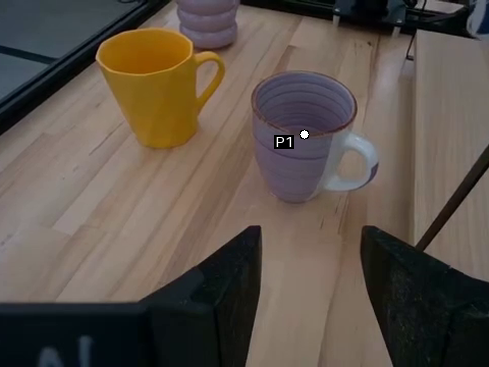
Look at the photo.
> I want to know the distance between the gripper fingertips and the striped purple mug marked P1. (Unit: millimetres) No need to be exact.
It measures 149 mm.
